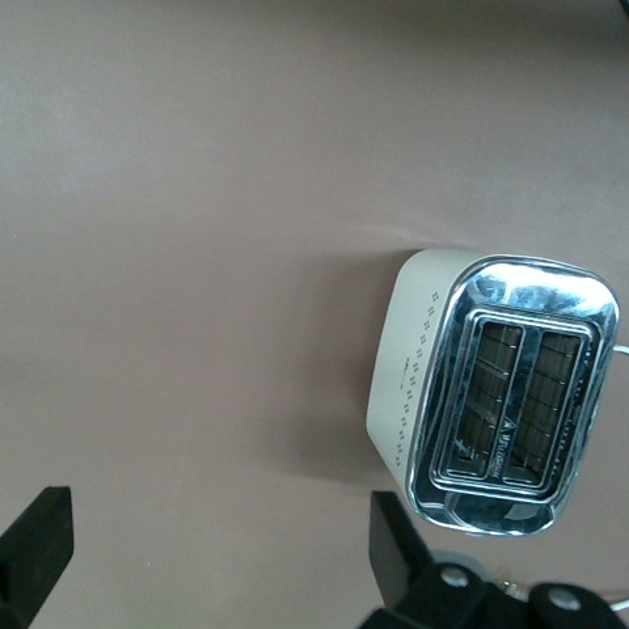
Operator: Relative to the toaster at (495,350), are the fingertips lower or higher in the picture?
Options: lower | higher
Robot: lower
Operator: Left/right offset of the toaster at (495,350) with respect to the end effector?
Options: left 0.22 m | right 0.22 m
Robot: right 0.22 m
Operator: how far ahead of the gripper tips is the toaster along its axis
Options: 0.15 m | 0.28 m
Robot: 0.28 m
